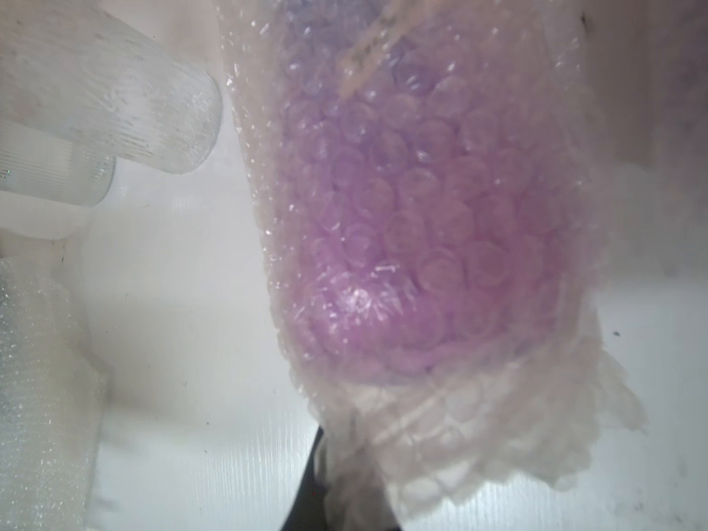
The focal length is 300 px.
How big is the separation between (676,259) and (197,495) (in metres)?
0.33

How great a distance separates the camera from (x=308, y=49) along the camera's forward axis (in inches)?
3.26

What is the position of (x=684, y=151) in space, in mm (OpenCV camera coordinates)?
(137, -44, 133)

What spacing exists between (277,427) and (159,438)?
129 mm

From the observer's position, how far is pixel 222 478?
0.741 feet

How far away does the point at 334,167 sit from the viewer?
7.7 cm

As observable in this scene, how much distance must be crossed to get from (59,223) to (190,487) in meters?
0.30

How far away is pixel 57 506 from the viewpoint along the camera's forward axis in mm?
307

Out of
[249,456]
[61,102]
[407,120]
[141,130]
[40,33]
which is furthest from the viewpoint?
[249,456]

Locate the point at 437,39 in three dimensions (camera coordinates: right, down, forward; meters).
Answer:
(0.021, -0.052, 0.075)

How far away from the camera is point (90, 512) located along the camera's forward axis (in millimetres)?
287

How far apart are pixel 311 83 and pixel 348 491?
0.313 feet

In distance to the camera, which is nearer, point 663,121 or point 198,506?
point 663,121

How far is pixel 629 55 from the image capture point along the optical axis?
138 millimetres

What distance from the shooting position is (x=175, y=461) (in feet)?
0.80

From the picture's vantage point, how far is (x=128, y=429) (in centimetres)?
26.5

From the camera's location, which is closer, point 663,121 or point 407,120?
point 407,120
